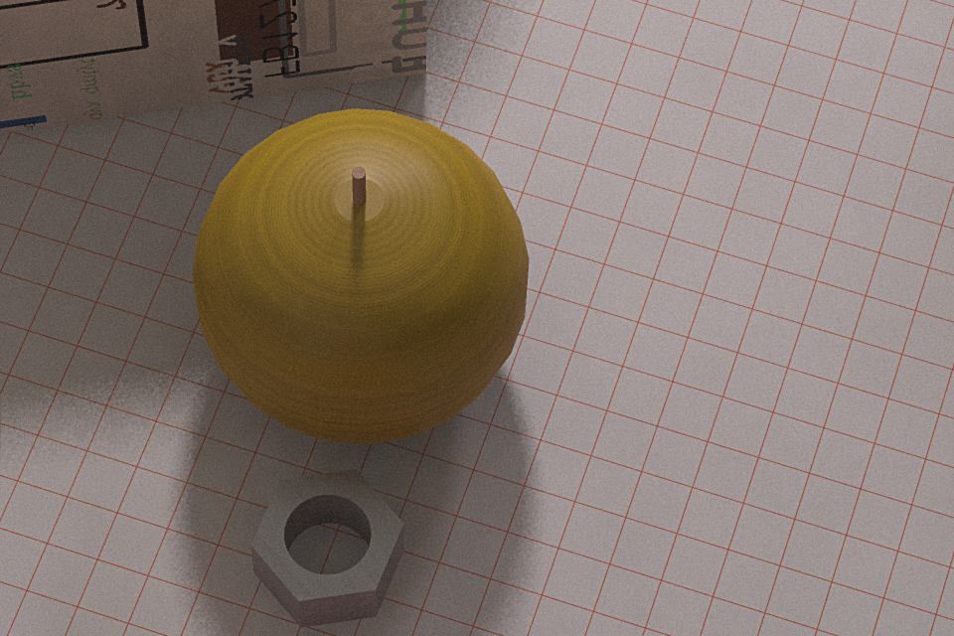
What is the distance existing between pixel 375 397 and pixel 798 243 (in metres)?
0.11

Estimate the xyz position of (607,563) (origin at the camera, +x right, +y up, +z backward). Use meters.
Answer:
(0.026, -0.048, -0.643)

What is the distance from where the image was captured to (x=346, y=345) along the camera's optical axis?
608 mm

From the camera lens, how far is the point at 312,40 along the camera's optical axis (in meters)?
0.67

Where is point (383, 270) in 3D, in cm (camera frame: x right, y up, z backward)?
(-1.7, 0.9, -60.7)

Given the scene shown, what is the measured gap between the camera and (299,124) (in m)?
0.63

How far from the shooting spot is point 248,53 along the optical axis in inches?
26.55

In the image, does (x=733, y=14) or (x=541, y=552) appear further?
(x=733, y=14)

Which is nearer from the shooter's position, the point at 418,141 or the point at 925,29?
the point at 418,141

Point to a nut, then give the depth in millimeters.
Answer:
(319, 508), 639 millimeters

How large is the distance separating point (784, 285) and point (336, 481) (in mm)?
105

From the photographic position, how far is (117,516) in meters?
0.65

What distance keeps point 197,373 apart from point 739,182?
0.393ft

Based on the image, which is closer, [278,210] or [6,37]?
[278,210]

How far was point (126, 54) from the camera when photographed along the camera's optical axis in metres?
0.67

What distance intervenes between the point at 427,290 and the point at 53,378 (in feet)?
0.30

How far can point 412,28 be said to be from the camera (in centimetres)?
67.7

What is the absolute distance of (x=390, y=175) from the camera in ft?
2.02
